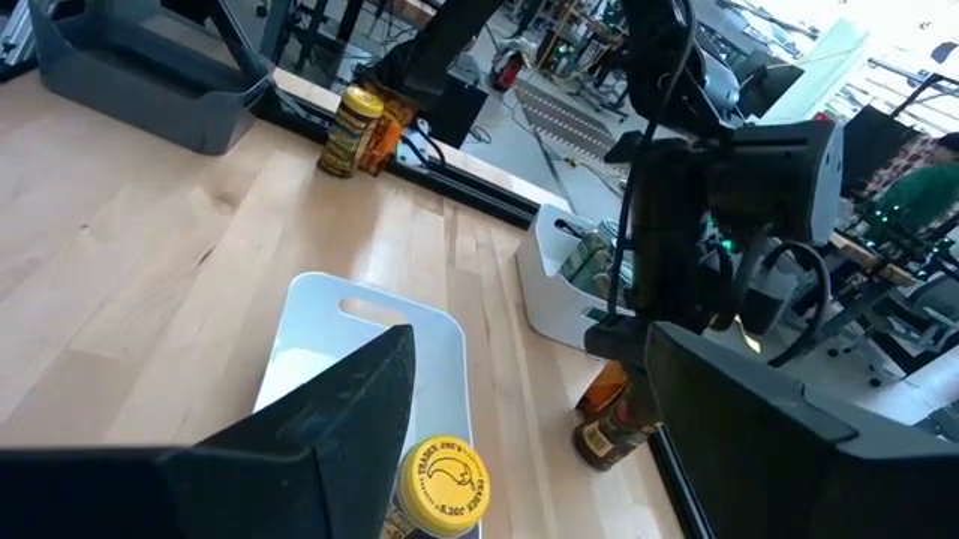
Distance the end effector must still advance to come level with the jar seen at (609,431) in inches? Return JSON.

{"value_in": 10.8}

left or right for the jar seen at (609,431)
Return JSON.

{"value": "right"}

